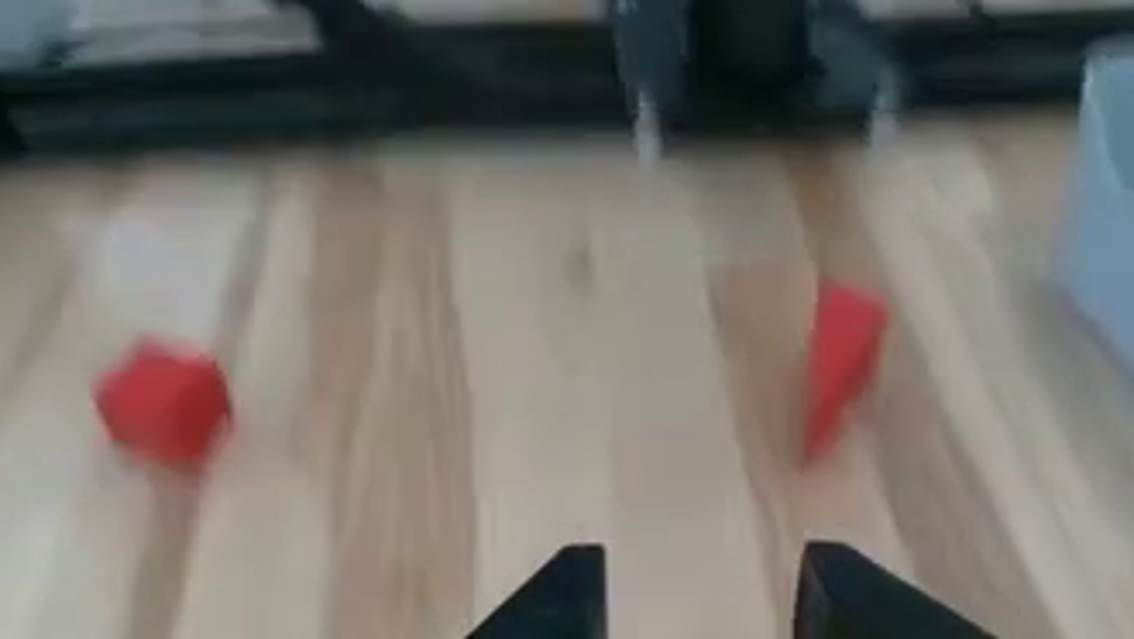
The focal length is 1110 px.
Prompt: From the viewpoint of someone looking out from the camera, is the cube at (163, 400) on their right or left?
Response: Left

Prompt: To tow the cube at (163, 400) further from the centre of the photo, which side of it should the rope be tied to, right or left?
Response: Left

